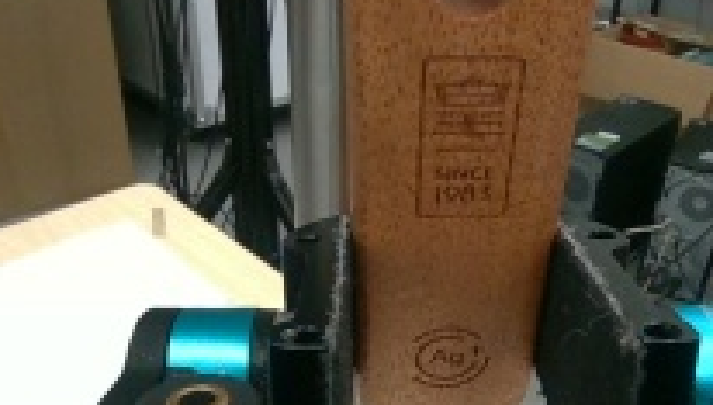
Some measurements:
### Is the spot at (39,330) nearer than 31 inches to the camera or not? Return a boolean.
True

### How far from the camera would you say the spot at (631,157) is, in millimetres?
1730

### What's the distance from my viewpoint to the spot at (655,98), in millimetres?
2518

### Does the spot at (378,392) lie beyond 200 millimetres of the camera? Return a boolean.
False

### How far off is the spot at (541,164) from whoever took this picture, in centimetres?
8.8

